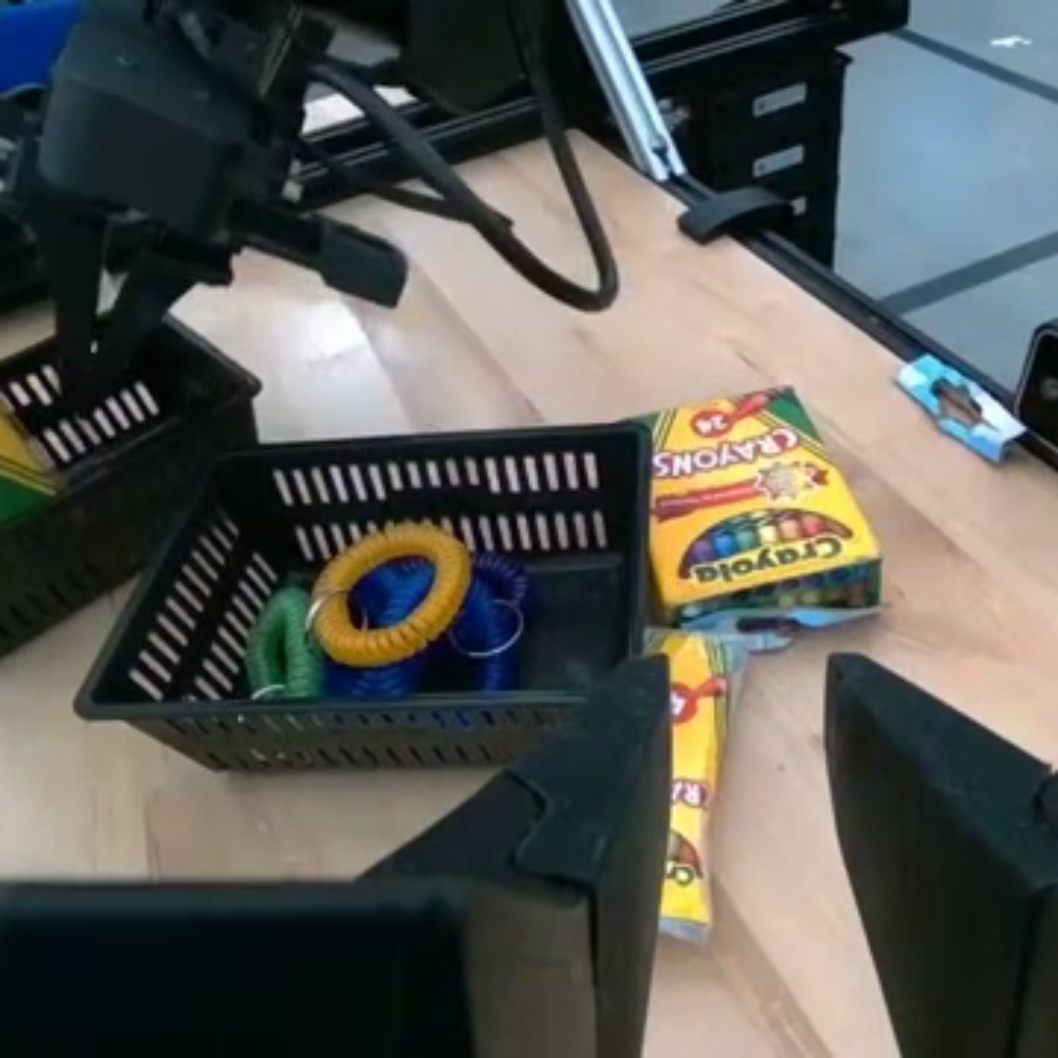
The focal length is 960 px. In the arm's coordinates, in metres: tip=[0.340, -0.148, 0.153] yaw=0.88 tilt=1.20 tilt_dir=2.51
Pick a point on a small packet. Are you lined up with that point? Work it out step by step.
Small packet: pixel (968, 404)
Where the gripper would land if lowered straight down: below the image
Gap right in the image ≈ 0.091 m
Gap up in the image ≈ 0.257 m
Image right, in the arm's axes = (cos(yaw), sin(yaw)) = (cos(0.88), sin(0.88)) = (0.637, 0.771)
Image up, in the arm's axes = (-sin(yaw), cos(yaw)) = (-0.771, 0.637)
Move = gap right * image right + gap up * image up = 0.091 * (0.637, 0.771) + 0.257 * (-0.771, 0.637) = (-0.140, 0.234) m
Target = tip + move = (0.340, -0.148) + (-0.140, 0.234) = (0.200, 0.086) m
Length of the move = sqrt((-0.140)^2 + 0.234^2) = 0.273 m
Lined up (within 0.02 m)? 0.273 >= 0.02, so no
